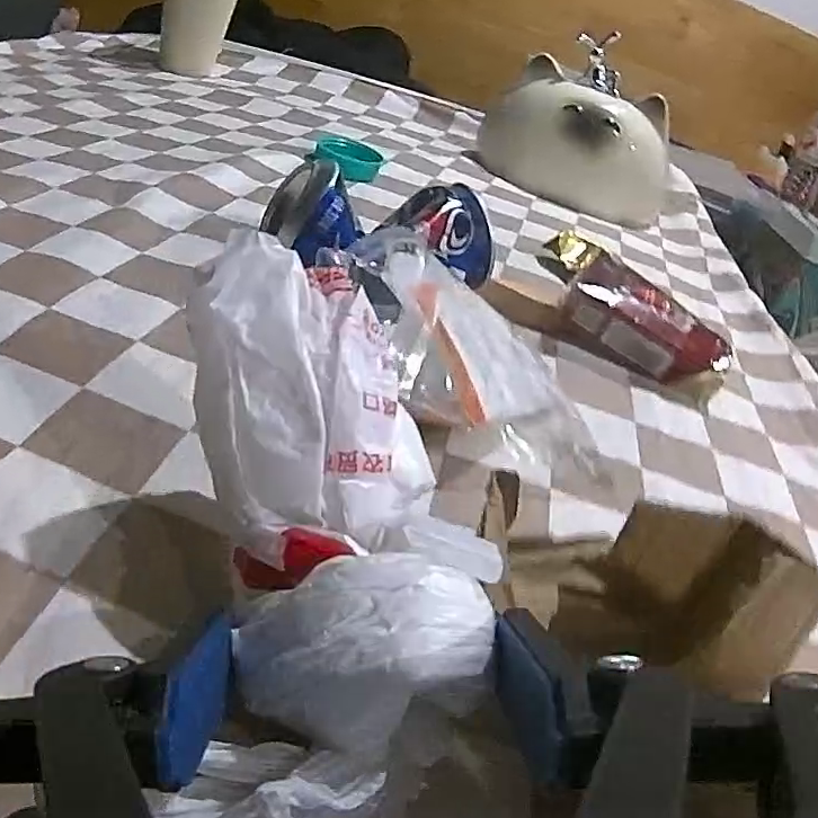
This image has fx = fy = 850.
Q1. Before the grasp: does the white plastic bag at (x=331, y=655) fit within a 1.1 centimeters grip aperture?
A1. No

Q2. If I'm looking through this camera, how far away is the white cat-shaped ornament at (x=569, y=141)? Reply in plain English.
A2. The z-distance from the camera to the white cat-shaped ornament at (x=569, y=141) is 0.656 meters.

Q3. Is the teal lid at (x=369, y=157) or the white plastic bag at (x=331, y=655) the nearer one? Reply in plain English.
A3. From the camera's viewpoint, the closer of the teal lid at (x=369, y=157) and the white plastic bag at (x=331, y=655) is the white plastic bag.

